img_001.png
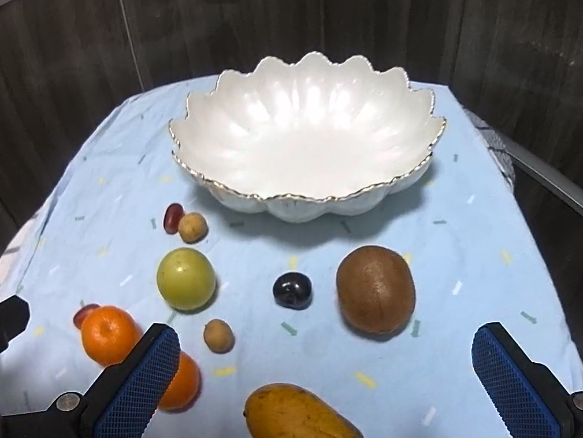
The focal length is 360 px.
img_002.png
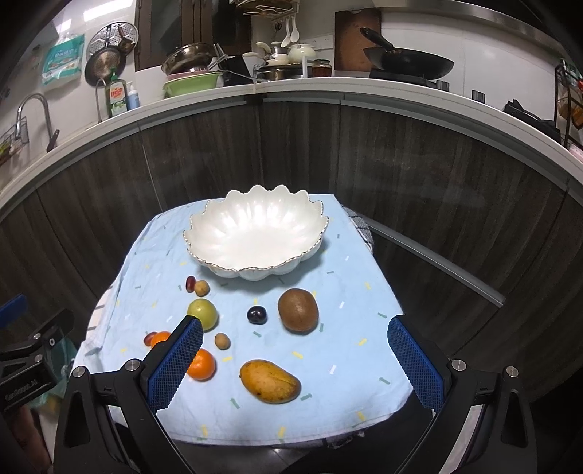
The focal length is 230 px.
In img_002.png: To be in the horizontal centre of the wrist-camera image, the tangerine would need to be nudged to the right.
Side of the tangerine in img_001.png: left.
